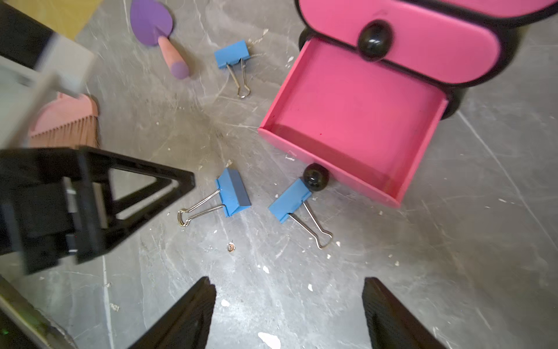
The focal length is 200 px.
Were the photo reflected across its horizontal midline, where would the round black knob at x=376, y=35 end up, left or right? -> right
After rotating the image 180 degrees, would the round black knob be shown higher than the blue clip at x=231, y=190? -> no
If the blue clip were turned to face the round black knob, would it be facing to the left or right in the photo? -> right
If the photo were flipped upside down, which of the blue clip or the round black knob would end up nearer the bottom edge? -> the round black knob
